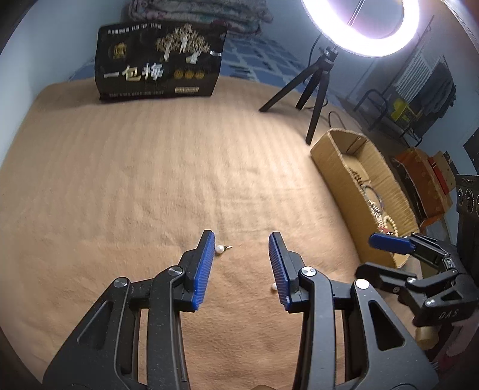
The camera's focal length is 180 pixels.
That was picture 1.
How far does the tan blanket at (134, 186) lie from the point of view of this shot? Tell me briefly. Estimated at 199 millimetres.
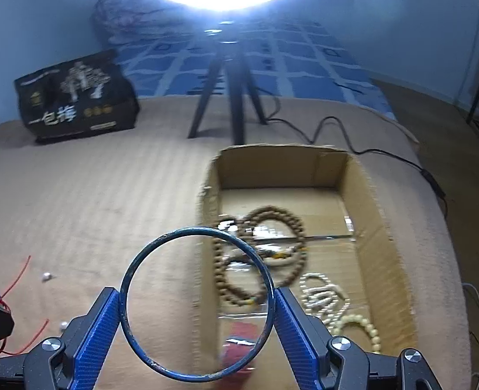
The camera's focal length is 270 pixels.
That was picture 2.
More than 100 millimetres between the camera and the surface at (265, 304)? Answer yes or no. yes
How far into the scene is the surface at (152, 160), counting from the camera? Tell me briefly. Depth: 383 millimetres.
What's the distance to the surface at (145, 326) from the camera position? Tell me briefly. 222 millimetres, roughly.
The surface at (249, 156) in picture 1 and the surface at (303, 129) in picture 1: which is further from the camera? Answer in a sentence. It's the surface at (303, 129) in picture 1.
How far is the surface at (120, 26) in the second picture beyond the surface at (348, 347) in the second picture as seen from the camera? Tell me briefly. Looks like 779 millimetres.
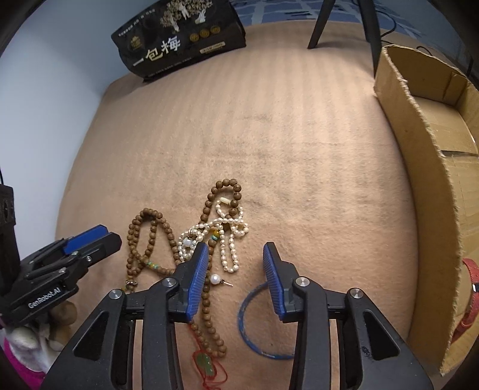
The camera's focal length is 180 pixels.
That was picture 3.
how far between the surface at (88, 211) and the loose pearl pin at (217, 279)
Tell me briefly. Around 270 millimetres, point to point.
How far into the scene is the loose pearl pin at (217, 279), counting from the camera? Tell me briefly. Estimated at 134 millimetres.
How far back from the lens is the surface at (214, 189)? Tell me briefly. Around 159 millimetres.
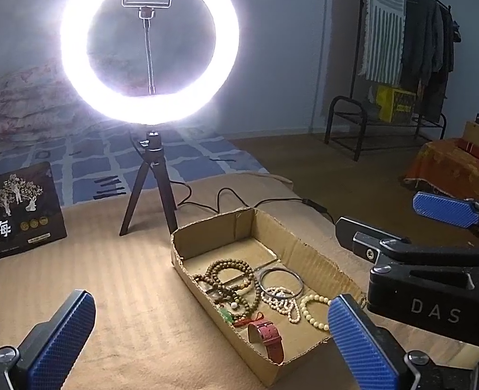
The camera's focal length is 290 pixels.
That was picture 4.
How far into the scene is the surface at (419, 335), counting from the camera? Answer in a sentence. The surface at (419, 335) sits about 351 millimetres away.
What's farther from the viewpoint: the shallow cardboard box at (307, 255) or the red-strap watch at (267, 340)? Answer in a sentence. The farther one is the shallow cardboard box.
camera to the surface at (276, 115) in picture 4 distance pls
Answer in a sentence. I'd say 2077 millimetres.
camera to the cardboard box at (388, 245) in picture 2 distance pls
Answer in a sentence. It's 223 millimetres away.
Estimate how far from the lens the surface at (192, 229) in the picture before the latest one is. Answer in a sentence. That's 152 millimetres.
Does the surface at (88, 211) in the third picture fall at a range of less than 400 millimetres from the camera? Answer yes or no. yes
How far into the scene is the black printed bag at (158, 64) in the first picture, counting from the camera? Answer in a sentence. It's about 245 millimetres away.
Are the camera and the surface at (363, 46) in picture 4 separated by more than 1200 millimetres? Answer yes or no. yes
